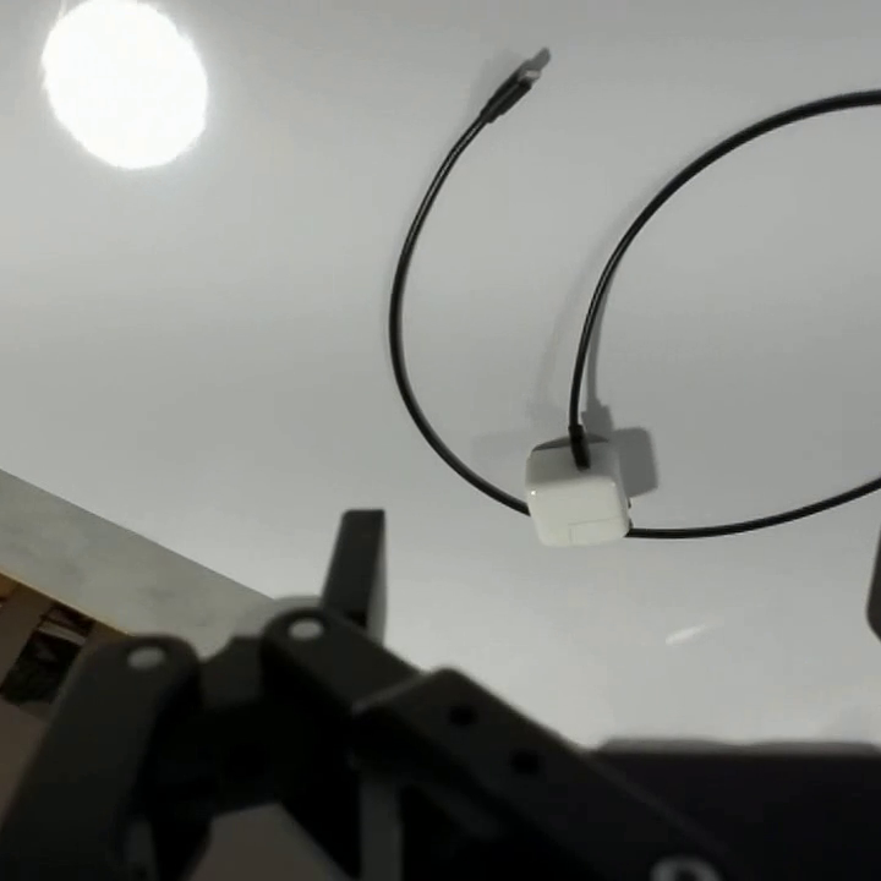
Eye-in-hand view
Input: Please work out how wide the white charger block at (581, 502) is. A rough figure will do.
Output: 5 centimeters
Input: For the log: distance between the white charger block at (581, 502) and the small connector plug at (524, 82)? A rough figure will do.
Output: 19 centimeters
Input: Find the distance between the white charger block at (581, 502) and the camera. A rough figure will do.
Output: 43 centimeters
